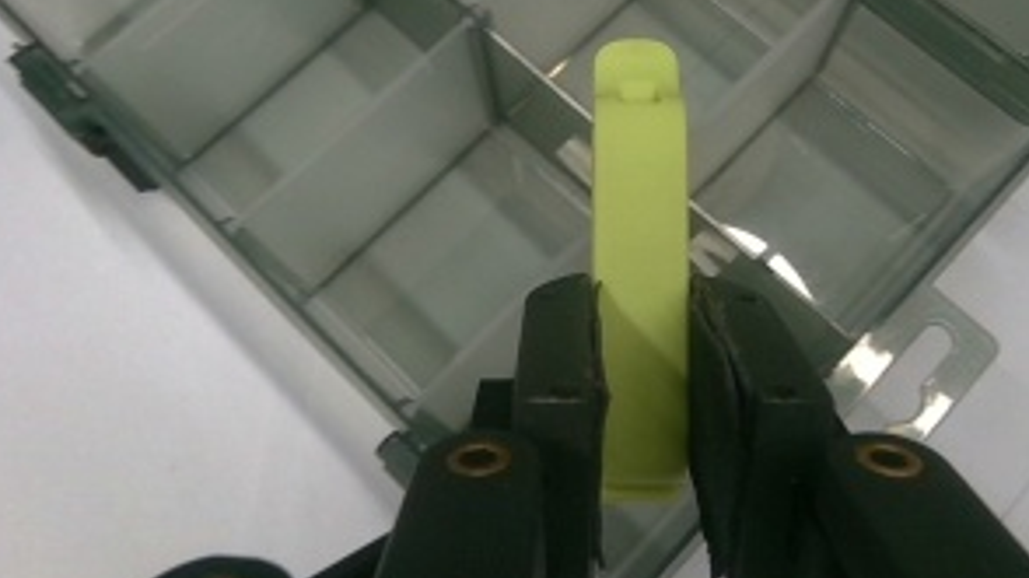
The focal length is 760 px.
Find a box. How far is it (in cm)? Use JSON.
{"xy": [418, 166], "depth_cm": 17.3}
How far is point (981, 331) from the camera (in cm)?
14.0
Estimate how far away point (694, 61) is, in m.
0.19
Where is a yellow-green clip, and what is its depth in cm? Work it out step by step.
Position in the image: (642, 253)
Opposite edges: (642, 40), (642, 502)
Size in pixels = 502 - 40 = 462 px
Real size ≈ 6.9 cm
Distance = focal length · real size / size in pixels = 760 · 6.9 / 462 = 11.4 cm
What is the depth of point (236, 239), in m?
0.14
